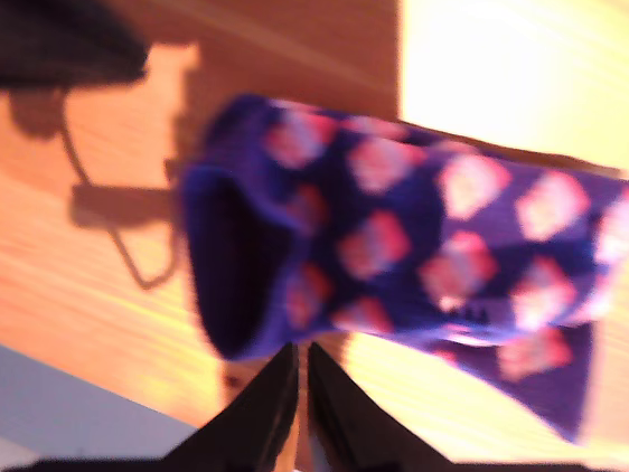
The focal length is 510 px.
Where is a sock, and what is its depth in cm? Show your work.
Location: (396, 232)
Edges: (184, 209), (605, 309)
Apparent span = √((605 - 184)² + (309 - 209)²) = 433 px
True span ≈ 13.8 cm
Depth = focal length × true span / apparent span = 510 × 13.8 / 433 = 16.3 cm
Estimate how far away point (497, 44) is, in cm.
17.0
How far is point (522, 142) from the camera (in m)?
0.18
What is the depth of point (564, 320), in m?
0.16
